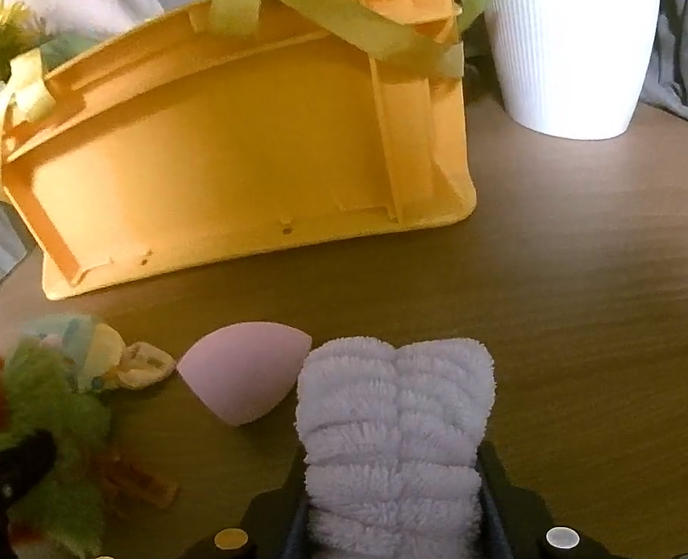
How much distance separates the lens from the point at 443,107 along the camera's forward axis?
201mm

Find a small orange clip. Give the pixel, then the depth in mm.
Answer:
(134,482), 161 mm

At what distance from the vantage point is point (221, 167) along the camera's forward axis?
216mm

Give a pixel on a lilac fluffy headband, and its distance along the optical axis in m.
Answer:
(396, 453), 0.093 m

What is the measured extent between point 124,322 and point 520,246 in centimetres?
22.4

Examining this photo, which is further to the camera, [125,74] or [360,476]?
[125,74]

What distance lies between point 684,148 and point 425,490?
340mm

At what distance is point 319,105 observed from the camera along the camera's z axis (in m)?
0.192

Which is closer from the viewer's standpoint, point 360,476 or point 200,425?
point 360,476

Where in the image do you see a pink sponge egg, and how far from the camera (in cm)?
(244, 369), 15.7 cm

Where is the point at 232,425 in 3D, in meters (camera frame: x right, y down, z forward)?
(-0.047, 0.059, 0.173)

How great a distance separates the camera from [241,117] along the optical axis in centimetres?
19.6

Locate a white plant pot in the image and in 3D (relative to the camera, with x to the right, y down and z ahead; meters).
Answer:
[568,34], at (0.137, -0.165, 0.230)

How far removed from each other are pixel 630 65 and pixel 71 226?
38.2cm

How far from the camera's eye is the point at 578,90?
0.851 ft

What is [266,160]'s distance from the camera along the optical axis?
0.701 ft

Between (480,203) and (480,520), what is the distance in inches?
7.74

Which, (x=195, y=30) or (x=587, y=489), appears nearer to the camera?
(x=587, y=489)

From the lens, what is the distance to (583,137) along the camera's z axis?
28.7 centimetres

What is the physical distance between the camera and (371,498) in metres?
0.086

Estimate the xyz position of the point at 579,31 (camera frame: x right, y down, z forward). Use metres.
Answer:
(0.143, -0.166, 0.226)
